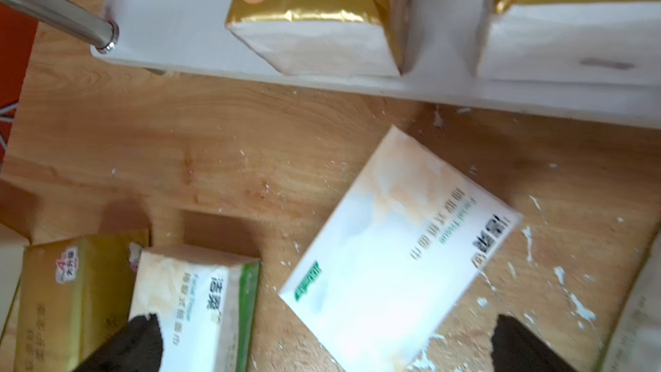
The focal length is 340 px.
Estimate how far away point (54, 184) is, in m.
0.418
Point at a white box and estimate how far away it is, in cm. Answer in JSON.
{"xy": [415, 229], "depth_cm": 20.4}
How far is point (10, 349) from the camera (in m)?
0.394
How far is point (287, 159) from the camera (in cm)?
30.8
